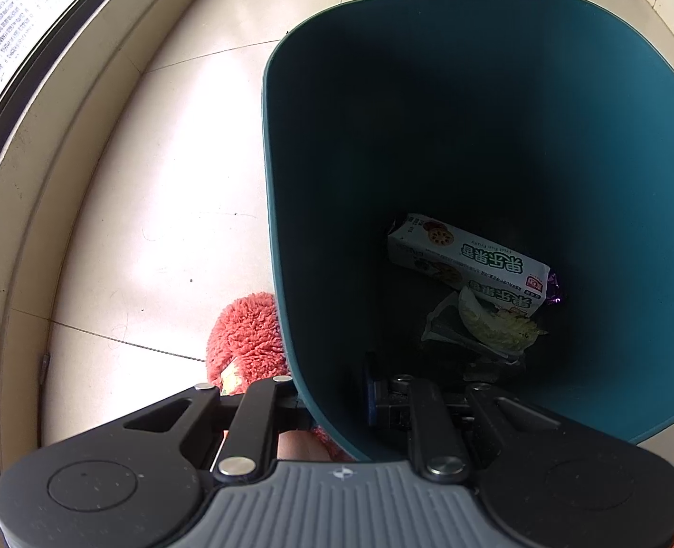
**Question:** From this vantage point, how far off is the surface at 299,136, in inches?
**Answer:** ~6.6 inches

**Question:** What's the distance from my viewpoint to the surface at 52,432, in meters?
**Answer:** ~0.455 meters

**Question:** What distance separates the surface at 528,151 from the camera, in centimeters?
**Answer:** ~26.6 centimeters

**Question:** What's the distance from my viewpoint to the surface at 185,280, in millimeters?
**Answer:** ~469 millimeters

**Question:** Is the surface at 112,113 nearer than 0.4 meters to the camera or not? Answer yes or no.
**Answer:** No

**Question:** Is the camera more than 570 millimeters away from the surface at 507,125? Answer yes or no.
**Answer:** No

